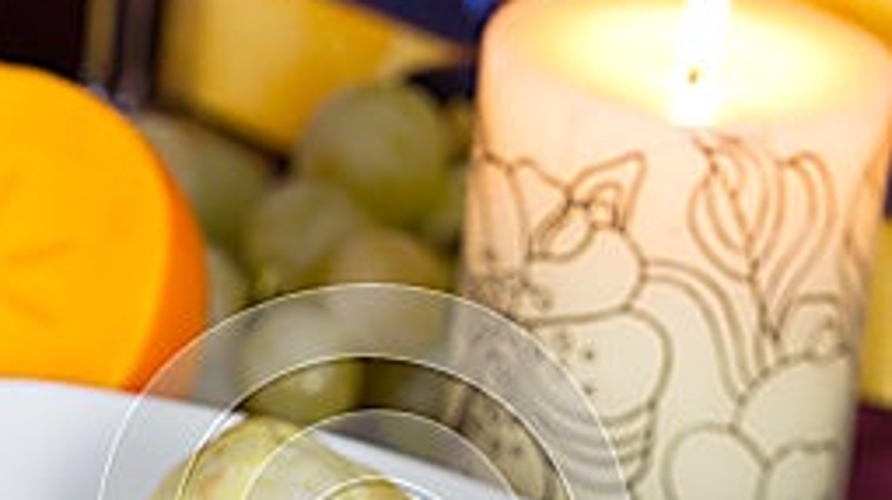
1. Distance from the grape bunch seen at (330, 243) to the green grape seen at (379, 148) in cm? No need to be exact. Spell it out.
four centimetres
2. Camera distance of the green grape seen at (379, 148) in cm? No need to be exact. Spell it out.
ninety-eight centimetres
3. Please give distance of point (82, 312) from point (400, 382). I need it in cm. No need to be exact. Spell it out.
six centimetres
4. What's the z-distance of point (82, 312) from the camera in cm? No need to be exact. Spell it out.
ninety-one centimetres
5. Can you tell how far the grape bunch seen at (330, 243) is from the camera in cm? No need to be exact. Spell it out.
ninety-five centimetres
